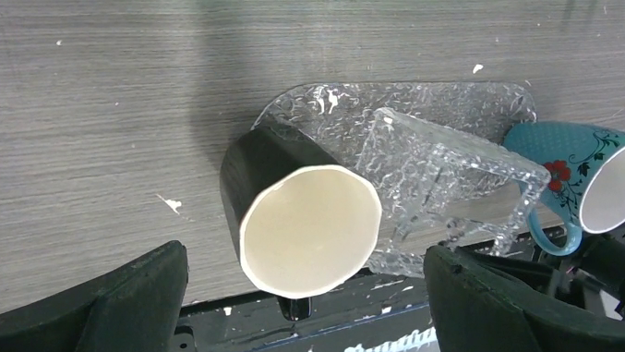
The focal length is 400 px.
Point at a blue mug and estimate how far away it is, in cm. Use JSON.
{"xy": [600, 161], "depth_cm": 29.3}
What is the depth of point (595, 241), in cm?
50.3
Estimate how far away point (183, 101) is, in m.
0.275
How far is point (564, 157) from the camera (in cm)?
31.7
